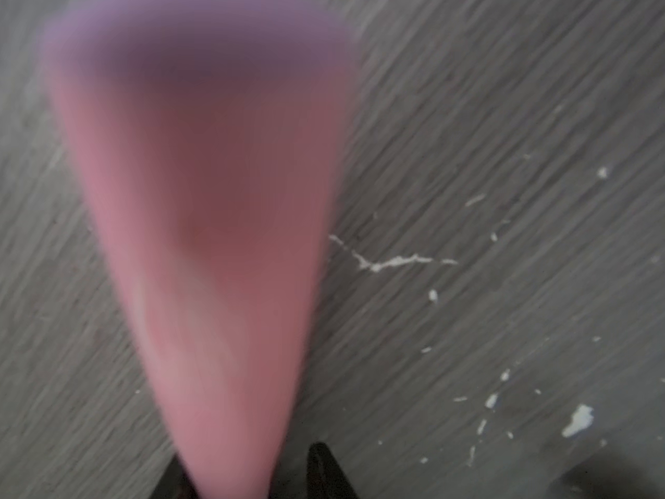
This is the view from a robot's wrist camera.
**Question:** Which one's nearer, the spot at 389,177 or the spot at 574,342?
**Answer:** spot at 389,177

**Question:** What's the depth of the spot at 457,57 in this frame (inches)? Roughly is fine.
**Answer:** 3

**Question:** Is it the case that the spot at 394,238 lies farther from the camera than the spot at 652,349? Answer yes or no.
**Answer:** no

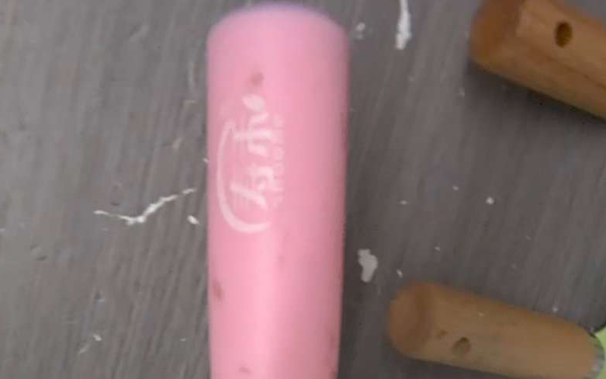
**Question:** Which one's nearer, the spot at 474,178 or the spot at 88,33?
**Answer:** spot at 88,33

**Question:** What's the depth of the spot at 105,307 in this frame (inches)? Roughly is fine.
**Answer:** 7

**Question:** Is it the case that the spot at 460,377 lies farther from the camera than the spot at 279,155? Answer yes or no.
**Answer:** yes

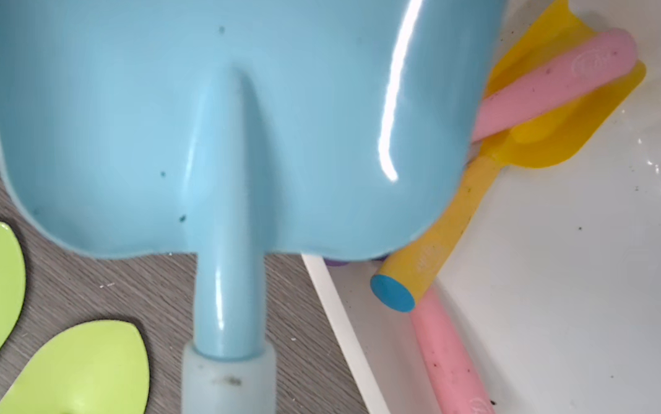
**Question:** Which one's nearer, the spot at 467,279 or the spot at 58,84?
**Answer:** spot at 58,84

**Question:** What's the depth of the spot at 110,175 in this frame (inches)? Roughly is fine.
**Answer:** 3

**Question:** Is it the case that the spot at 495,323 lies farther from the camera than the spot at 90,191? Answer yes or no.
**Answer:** yes

